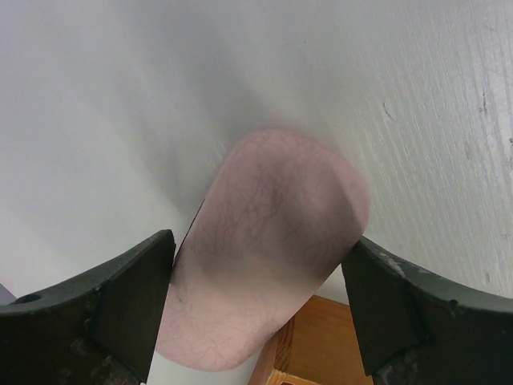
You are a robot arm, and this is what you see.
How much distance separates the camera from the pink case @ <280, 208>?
11.0 centimeters.
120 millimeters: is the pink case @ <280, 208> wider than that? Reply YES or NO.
NO.
